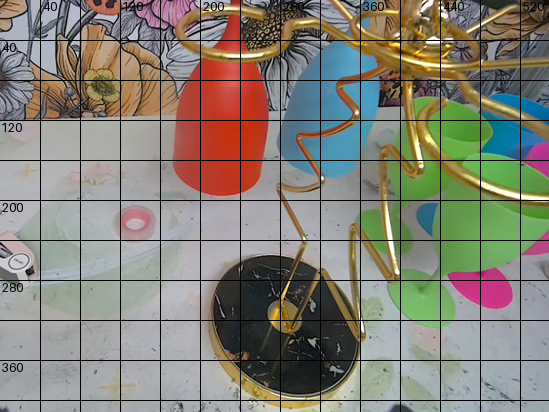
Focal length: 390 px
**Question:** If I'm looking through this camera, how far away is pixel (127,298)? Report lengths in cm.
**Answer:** ~40 cm

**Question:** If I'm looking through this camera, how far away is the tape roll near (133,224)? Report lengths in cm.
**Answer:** ~46 cm

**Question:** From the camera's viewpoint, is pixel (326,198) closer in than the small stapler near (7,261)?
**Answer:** No

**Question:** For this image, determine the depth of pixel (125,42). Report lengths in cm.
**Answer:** ~57 cm

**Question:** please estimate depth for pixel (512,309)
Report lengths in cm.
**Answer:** ~52 cm

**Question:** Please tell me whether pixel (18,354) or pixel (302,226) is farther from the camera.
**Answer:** Pixel (302,226)

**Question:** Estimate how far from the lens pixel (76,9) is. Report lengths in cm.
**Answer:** ~52 cm

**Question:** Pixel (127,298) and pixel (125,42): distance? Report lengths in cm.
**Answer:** ~38 cm

